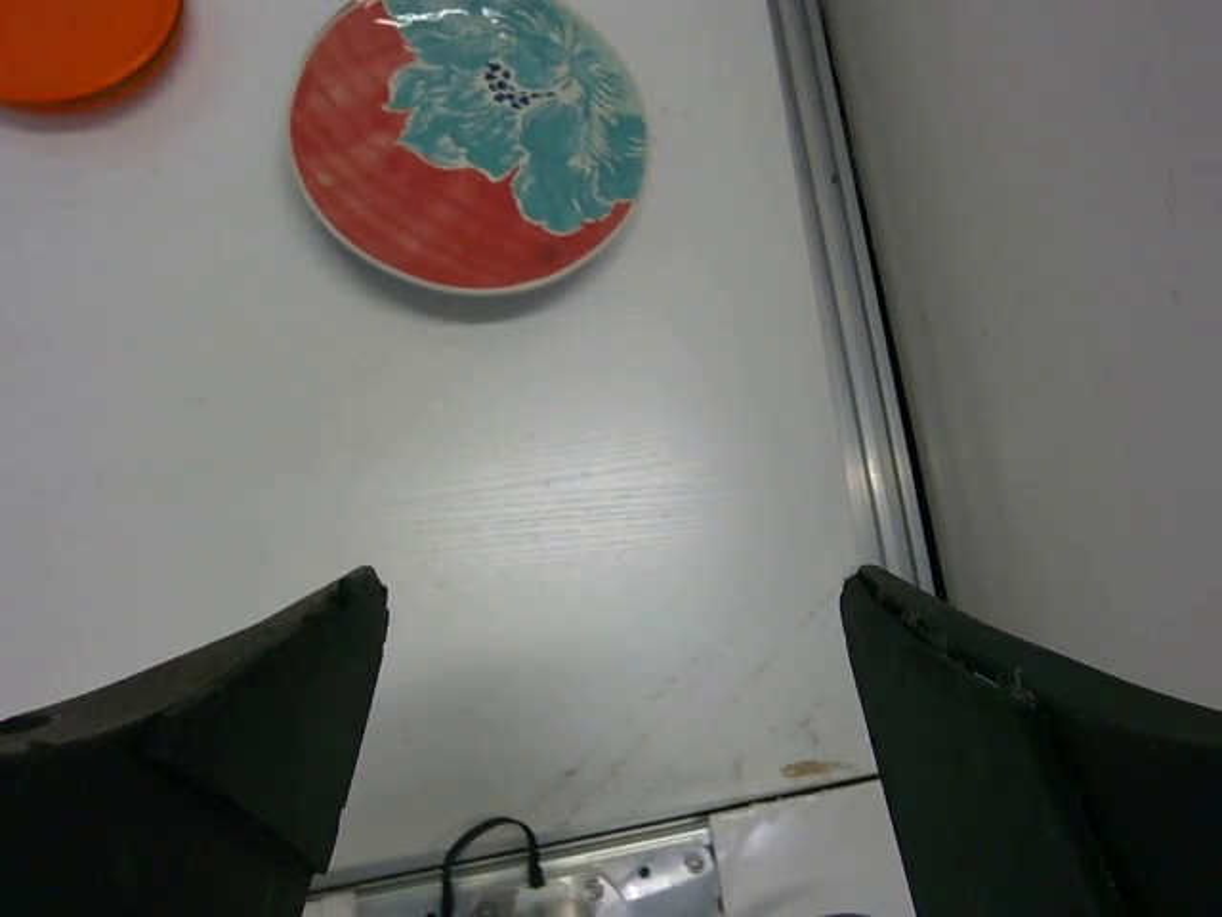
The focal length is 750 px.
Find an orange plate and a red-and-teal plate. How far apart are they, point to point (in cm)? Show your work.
Orange plate: at (65, 48), depth ≈ 43.8 cm
Red-and-teal plate: at (468, 134), depth ≈ 45.9 cm
Gap in the image plane ≈ 23.7 cm
Depth gap = 45.9 - 43.8 = 2.1 cm
Straight-line distance = √(gap in the image plane² + depth gap²) = √(23.7² + 2.1²) = 23.8 cm
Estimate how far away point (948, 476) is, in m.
0.496
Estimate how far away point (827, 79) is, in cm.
54.0
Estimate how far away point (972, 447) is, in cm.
48.5
